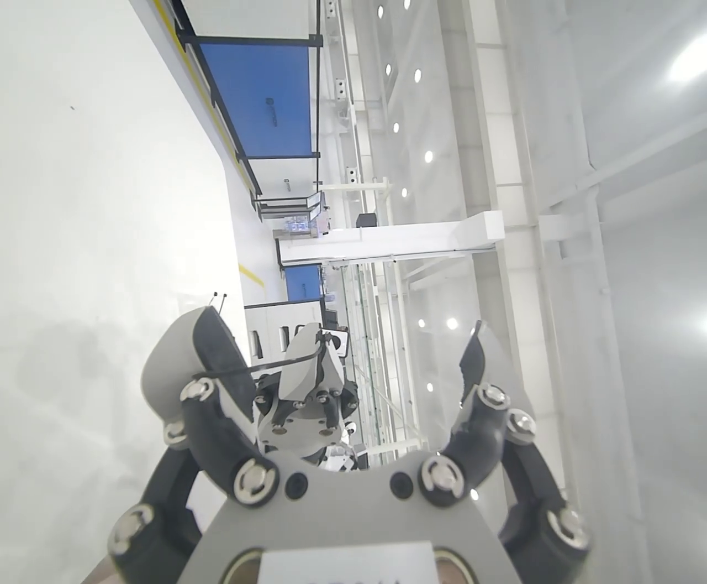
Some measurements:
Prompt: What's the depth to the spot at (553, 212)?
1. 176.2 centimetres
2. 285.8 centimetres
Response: 2

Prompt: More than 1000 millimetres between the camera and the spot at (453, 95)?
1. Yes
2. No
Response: 1

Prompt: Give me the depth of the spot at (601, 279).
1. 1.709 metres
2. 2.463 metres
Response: 2

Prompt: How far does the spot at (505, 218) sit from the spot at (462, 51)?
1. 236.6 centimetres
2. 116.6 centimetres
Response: 1

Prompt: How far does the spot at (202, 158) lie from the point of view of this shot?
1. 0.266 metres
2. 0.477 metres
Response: 2

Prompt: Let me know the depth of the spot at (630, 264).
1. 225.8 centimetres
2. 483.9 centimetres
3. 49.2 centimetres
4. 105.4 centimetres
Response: 1

